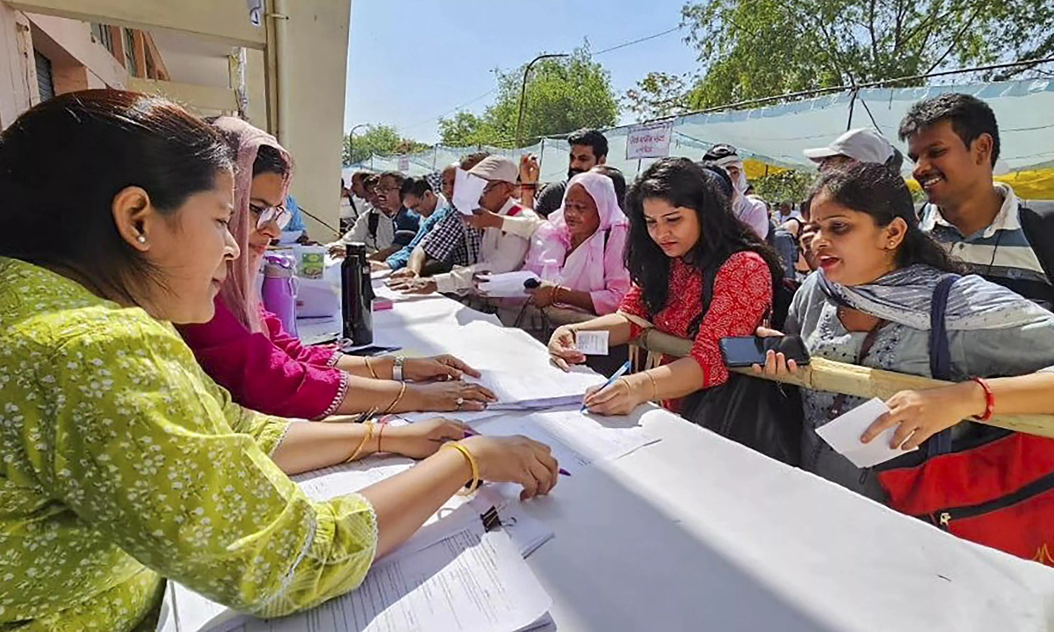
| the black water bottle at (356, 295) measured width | 0.08 m |
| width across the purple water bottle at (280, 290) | 0.08 m |
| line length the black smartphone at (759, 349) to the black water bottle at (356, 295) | 0.92 m |
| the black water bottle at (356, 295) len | 0.24 m |
